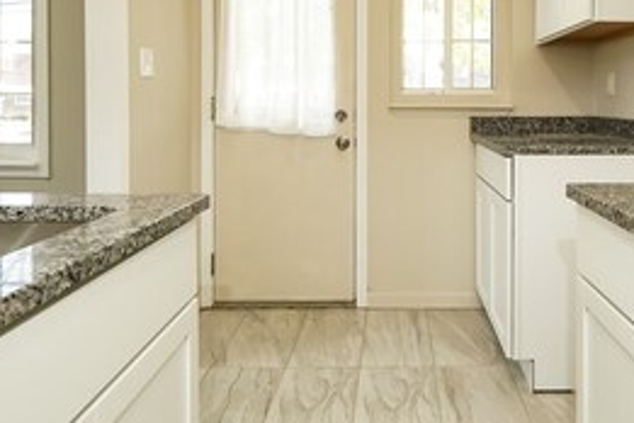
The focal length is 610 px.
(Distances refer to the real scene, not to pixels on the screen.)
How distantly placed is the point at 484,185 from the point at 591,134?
60 centimetres

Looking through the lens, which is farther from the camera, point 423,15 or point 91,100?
point 423,15

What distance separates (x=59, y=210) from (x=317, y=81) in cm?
210

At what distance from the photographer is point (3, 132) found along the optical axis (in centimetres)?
358

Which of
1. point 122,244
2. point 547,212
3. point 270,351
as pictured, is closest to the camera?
point 122,244

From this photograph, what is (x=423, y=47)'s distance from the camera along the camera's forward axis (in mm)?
3135

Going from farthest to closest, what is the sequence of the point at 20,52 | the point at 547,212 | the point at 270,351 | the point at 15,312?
the point at 20,52 > the point at 270,351 > the point at 547,212 > the point at 15,312

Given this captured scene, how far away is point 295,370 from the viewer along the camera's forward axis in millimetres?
2667

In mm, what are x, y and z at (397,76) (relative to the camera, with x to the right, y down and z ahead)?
(438, -731, 3144)

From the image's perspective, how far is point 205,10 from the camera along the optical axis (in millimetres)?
3182

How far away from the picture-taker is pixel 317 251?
3375 millimetres

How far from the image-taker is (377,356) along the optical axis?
2756 mm

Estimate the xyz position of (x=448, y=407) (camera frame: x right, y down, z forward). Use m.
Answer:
(0.49, 0.68, 2.30)

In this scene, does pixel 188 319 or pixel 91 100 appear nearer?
pixel 188 319

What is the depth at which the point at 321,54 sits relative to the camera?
124 inches

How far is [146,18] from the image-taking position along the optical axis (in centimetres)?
263

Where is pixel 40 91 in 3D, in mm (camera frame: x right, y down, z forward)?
(-1458, -678, 3419)

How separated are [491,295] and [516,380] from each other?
0.38 metres

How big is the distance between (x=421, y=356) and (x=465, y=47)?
157cm

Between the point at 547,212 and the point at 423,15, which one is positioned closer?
the point at 547,212

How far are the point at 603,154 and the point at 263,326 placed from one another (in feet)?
6.04

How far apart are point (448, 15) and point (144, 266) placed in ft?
8.09

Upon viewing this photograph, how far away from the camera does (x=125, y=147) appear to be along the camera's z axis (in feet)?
8.20
